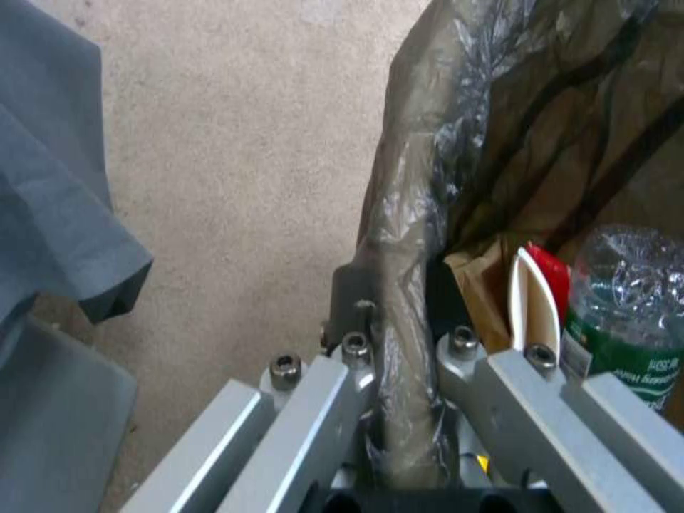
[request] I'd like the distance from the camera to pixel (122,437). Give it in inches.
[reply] approx. 11.6 inches
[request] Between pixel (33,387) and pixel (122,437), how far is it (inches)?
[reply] approx. 4.2 inches
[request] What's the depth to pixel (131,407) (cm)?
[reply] approx. 30.3 centimetres
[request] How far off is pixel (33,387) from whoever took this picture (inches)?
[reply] approx. 8.1 inches
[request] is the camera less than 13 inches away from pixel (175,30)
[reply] no
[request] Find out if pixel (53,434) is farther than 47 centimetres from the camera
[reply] no
